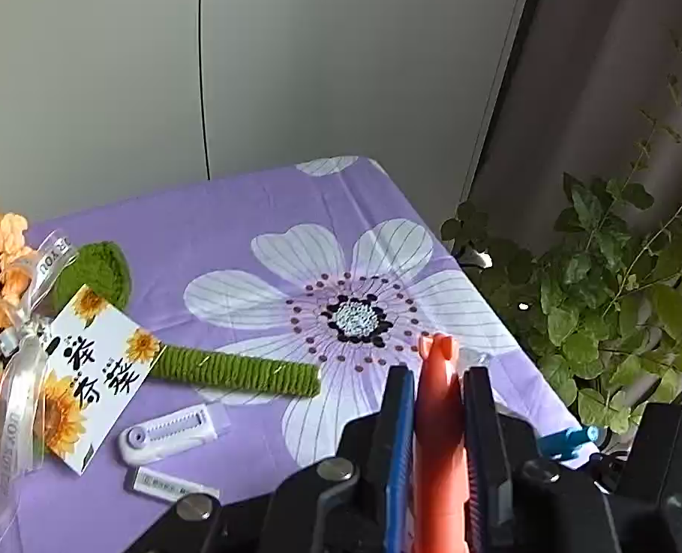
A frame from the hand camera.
How far from the camera would you say the spot at (76, 177) is? Use centimetres. Just the number.
Answer: 58.9
How far is the spot at (173, 490) from where the picture was taken? Use centimetres. Just the number.
Answer: 24.6
The spot at (394, 354) nearer to the lens than the spot at (378, 31)? Yes or no?
Answer: yes
What's the camera depth reading for the spot at (659, 217)? Use centimetres. Just the number.
Answer: 54.9
The spot at (435, 95) is how far from the spot at (297, 237)? Use centimetres. Just the number.
Answer: 47.7
Which lies at a shorter distance from the camera: the spot at (435, 95) or the spot at (297, 237)?
Answer: spot at (297, 237)
